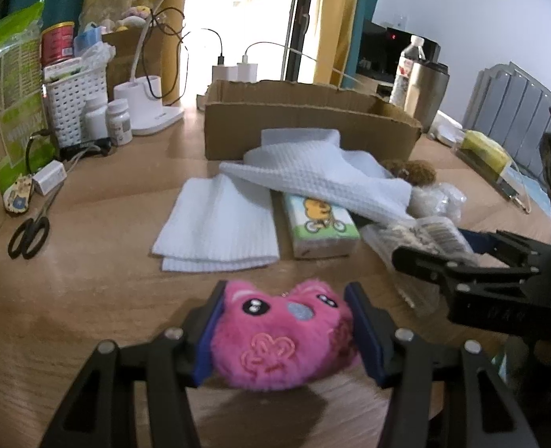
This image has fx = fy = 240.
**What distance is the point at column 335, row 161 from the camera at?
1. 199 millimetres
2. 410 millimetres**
1.

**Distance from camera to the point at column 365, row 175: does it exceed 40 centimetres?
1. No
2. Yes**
1.

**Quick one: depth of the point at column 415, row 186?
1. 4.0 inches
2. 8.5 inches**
2.

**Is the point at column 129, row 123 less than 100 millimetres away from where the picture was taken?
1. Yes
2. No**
2.

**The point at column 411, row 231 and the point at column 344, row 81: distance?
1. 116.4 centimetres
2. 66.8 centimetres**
1.

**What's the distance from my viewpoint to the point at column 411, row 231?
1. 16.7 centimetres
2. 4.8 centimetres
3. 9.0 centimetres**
1.

